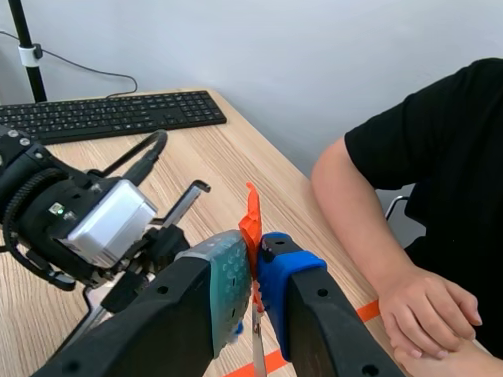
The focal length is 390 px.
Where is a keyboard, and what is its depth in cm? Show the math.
Location: (96, 114)
Opposite edges: (12, 125), (220, 109)
Span in the image = √((220 - 12)² + (125 - 109)²) = 209 px
True span ≈ 36.2 cm
Depth = focal length × true span / span in the image = 390 × 36.2 / 209 = 67.6 cm
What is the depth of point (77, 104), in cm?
71.4
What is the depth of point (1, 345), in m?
0.391
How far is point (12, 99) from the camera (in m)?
0.987
